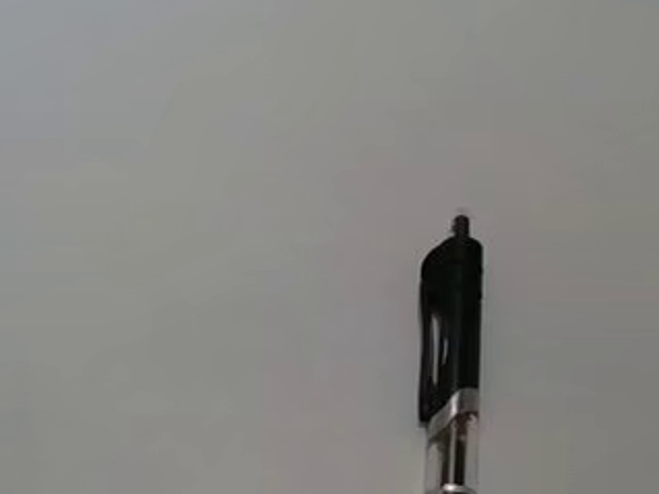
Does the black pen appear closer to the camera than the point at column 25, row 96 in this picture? Yes.
